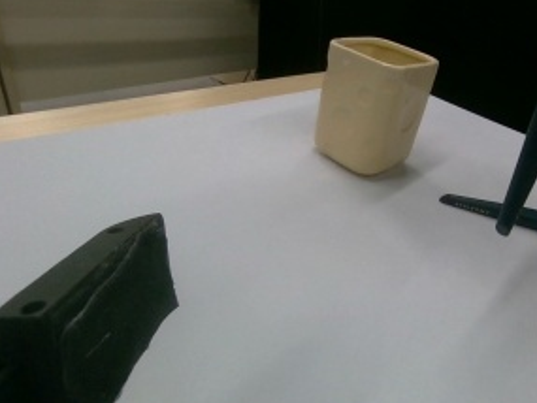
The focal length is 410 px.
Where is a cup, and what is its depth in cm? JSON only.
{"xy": [379, 74], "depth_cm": 33.3}
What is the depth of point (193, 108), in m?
0.490
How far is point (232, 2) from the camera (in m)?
1.655
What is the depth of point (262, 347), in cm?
22.0
